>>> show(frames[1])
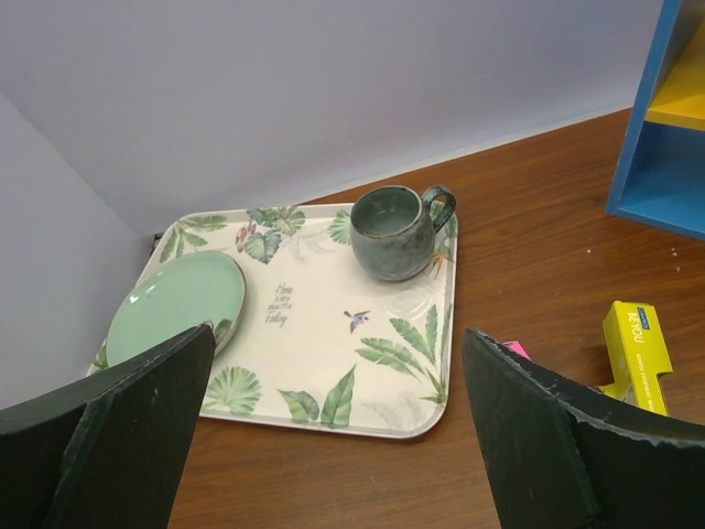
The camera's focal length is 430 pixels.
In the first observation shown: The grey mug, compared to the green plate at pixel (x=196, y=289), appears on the right side in the image.
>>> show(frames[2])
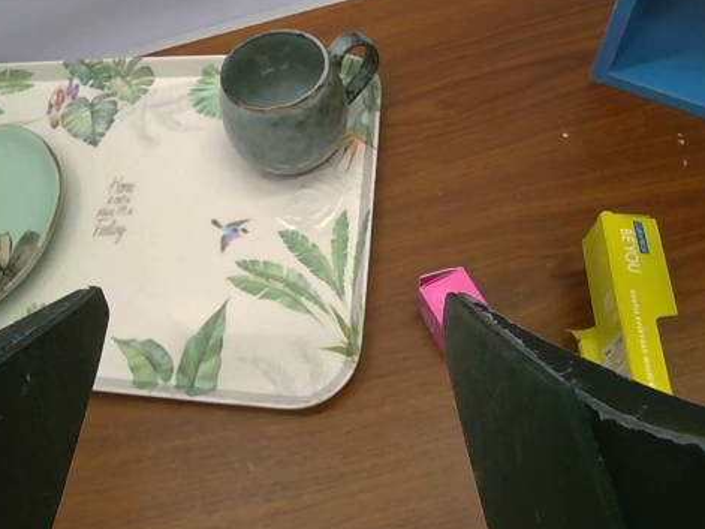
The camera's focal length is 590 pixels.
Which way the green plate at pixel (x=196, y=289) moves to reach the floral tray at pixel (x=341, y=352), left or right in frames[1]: right.
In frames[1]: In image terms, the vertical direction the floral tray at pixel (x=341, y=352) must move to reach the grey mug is up.
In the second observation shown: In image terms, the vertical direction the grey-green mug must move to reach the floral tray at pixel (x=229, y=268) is down.
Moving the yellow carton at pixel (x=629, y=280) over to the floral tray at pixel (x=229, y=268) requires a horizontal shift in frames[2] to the left.
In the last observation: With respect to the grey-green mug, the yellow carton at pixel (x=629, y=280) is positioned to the right in the frame.
